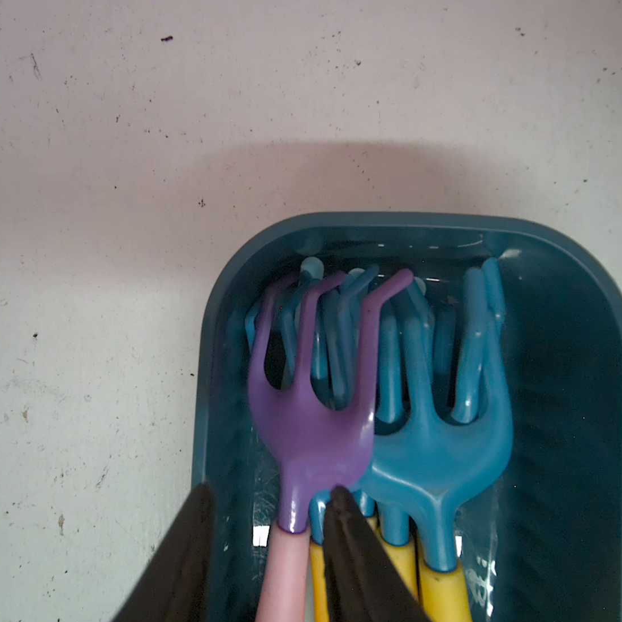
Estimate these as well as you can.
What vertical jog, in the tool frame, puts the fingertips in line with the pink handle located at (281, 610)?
9.9 cm down

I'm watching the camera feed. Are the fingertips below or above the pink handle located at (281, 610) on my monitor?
above

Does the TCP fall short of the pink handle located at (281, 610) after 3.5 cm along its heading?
no

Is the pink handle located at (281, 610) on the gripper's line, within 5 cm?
no

